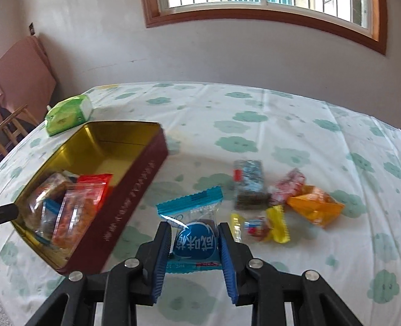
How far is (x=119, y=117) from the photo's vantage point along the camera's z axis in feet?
1.384

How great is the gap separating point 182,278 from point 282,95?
1.566ft

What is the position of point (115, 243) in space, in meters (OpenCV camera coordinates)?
(-0.096, 0.091, 0.186)

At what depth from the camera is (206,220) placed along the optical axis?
4.30 inches

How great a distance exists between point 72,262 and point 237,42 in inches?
46.92

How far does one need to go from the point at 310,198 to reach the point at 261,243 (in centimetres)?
7.1

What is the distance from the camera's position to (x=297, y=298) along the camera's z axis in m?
0.058

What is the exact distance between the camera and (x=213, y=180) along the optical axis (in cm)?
24.8

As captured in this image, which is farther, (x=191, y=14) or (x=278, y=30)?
(x=191, y=14)

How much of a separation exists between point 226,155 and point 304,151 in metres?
0.133

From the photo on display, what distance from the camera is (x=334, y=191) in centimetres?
21.5

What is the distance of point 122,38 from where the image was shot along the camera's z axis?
1146 mm

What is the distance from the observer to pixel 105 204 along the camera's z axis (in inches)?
6.55

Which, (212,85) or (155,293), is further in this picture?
(212,85)

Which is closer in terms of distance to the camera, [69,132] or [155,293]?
[155,293]

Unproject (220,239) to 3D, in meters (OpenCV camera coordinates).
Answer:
(0.012, 0.044, 0.102)

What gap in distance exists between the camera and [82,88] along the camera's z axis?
1621 millimetres

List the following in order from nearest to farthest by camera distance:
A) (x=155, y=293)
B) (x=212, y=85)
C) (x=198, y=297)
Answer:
(x=155, y=293), (x=198, y=297), (x=212, y=85)

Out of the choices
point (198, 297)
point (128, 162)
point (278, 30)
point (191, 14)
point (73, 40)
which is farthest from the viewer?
point (73, 40)

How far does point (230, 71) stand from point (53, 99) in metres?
2.352

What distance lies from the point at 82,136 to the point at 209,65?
1018 millimetres

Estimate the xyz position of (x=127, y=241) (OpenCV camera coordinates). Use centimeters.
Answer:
(-8.2, 8.7, 18.9)

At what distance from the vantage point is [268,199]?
194mm
